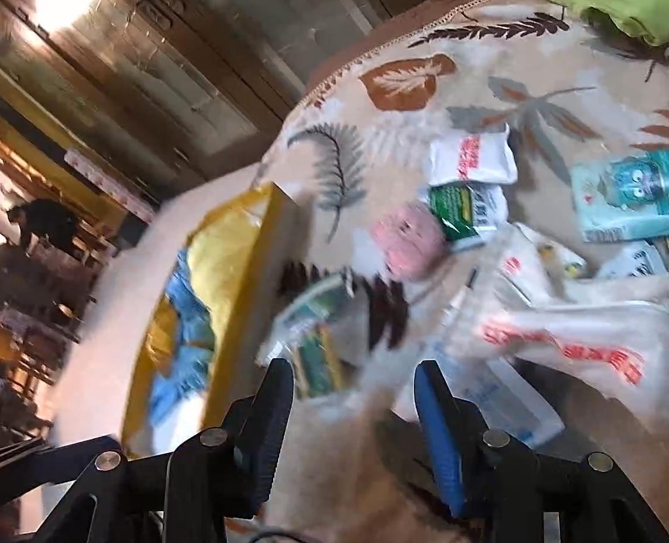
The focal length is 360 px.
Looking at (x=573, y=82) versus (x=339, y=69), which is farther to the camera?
(x=339, y=69)

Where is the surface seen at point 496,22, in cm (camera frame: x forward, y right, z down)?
(35.8, 20.6, -33.1)

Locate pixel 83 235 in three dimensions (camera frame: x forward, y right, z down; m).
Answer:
(2.997, -2.519, -0.379)

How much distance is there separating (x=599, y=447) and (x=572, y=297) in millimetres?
81

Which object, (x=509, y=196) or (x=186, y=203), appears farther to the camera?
(x=186, y=203)

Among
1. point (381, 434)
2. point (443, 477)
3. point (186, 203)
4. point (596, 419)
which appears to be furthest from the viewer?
point (186, 203)

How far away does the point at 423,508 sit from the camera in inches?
6.61

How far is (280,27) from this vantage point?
1.020 meters

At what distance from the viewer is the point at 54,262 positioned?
2.629 metres

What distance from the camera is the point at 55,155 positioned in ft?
6.496

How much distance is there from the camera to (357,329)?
0.809ft

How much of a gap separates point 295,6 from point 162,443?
1.190 metres

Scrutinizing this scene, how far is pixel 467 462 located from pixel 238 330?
23.8 centimetres

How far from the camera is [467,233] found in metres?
0.229

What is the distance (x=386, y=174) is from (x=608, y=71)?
244mm

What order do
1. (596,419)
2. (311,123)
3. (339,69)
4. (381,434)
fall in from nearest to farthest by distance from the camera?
(596,419) → (381,434) → (311,123) → (339,69)

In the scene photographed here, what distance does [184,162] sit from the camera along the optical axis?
6.583ft

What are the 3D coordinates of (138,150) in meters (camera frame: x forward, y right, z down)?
(2.059, -1.298, -0.802)

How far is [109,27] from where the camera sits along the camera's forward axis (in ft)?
3.654

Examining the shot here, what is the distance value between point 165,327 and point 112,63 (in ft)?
5.723

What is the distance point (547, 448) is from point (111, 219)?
2.978m

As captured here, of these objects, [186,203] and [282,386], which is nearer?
[282,386]

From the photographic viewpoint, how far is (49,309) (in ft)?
7.951
